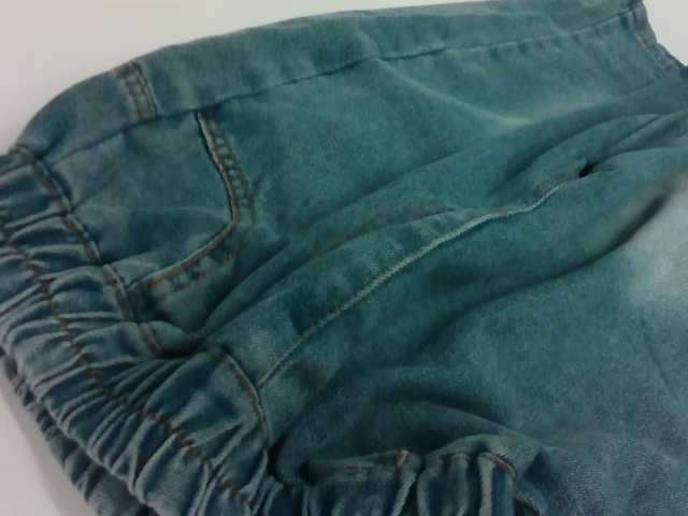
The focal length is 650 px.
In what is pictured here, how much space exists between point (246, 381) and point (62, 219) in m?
0.09

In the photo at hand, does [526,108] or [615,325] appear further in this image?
[526,108]

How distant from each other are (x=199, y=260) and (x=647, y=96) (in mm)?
333

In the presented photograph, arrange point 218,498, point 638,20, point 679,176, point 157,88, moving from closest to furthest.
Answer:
point 218,498
point 157,88
point 679,176
point 638,20

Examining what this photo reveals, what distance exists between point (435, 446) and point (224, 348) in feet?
0.27

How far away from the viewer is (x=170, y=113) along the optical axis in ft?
0.86

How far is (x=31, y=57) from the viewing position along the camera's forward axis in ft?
0.92

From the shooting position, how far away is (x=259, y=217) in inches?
10.26

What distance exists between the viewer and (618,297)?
293 millimetres

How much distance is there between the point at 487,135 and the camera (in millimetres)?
341

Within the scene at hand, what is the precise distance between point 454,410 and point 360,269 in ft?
0.20

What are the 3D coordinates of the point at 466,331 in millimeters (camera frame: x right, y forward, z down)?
(51, 257, 28)

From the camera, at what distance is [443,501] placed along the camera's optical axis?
20.5 cm

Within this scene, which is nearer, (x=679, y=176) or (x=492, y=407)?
(x=492, y=407)

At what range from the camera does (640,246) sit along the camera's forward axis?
1.012ft

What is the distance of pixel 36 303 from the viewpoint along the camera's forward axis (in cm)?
21.0

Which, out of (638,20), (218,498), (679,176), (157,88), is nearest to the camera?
(218,498)

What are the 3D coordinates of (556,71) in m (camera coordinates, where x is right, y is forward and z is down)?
(0.142, 0.427, -0.123)

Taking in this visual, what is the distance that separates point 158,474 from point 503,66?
31.9 cm

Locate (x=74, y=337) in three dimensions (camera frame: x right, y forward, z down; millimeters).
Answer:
(-82, 207, 24)

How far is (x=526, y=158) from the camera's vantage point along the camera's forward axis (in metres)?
0.33

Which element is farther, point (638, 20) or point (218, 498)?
point (638, 20)

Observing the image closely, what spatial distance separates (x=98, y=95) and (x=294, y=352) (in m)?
0.12
